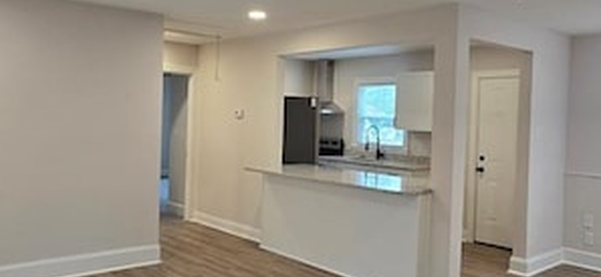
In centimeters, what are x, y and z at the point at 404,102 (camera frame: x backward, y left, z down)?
(-662, -120, -41)

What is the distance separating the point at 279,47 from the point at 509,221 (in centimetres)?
316

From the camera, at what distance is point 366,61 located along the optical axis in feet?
24.6

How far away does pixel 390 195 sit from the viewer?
470 centimetres

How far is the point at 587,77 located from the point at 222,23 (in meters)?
3.60

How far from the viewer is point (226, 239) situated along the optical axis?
657 centimetres

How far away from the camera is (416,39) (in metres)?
4.72

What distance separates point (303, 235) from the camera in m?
5.59

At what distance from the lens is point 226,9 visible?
5.01 m

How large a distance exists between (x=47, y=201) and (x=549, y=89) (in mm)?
4560

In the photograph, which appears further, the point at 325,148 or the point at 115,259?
the point at 325,148

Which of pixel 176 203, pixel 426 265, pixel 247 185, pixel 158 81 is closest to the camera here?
pixel 426 265

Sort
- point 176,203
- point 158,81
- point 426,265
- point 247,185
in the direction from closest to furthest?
1. point 426,265
2. point 158,81
3. point 247,185
4. point 176,203

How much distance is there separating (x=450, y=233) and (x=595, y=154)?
6.82 ft

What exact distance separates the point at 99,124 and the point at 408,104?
3286 millimetres

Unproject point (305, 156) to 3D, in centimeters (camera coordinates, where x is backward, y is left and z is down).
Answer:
(-719, -8, 22)

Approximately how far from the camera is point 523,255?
208 inches

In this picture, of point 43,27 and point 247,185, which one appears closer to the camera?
point 43,27

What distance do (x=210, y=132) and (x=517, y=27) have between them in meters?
3.88

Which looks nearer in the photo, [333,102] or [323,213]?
[323,213]

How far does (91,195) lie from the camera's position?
5121 mm

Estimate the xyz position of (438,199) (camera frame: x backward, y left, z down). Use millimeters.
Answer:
(-4517, -1089, 474)

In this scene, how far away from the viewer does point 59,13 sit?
4.89 m
